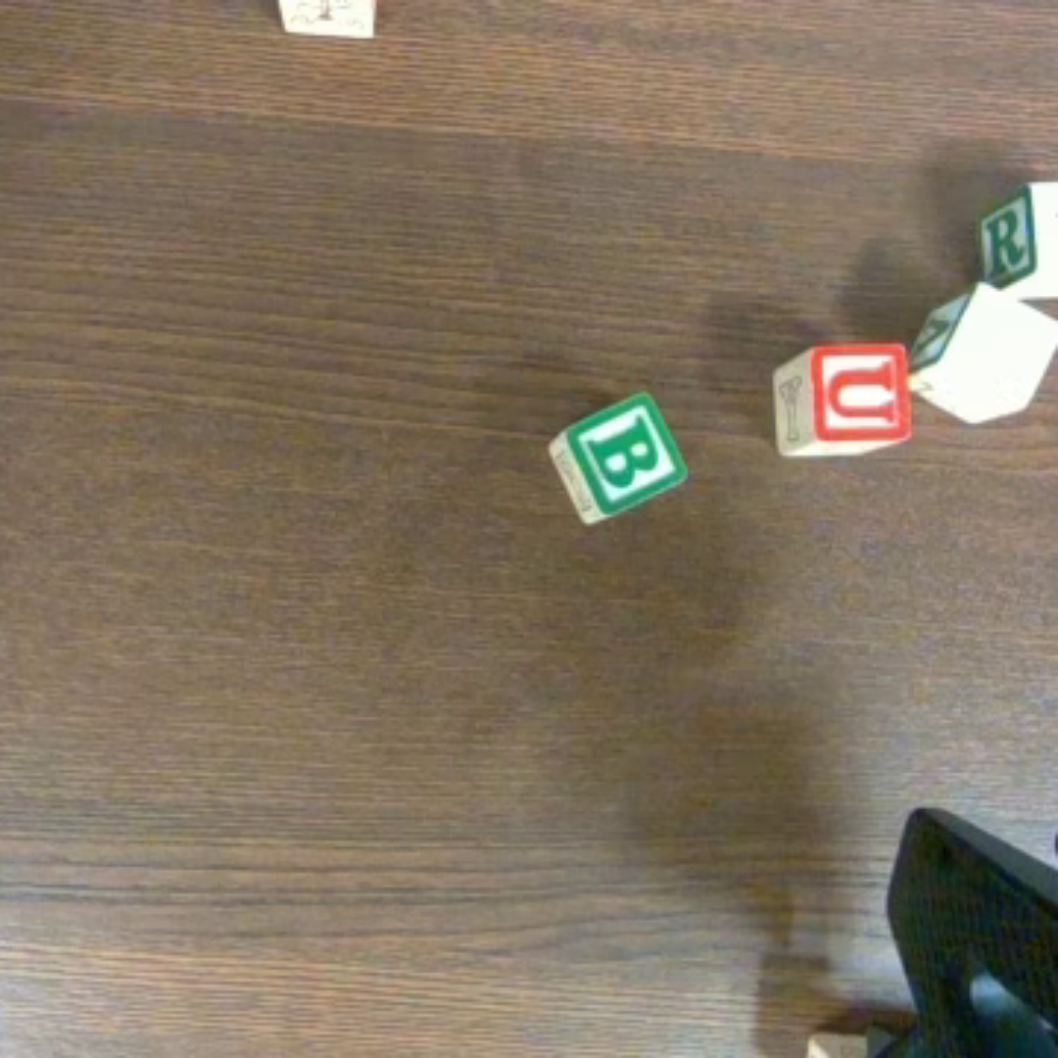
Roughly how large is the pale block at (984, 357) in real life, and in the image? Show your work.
True size ≈ 3.9 cm
Endpoints: (923, 327), (1038, 384)
Apparent size = √((1038 − 923)² + (384 − 327)²) = 128 px
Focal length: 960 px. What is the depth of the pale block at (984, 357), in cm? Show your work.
Depth = focal length × true size ÷ apparent size = 960 × 3.9 ÷ 128 = 29.2 cm
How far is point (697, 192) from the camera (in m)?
0.330
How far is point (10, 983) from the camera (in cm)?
30.6
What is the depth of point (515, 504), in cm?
32.1
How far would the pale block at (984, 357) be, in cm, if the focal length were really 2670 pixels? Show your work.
Depth = focal length × true size ÷ apparent size = 2670 × 3.9 ÷ 128 = 81.4 cm
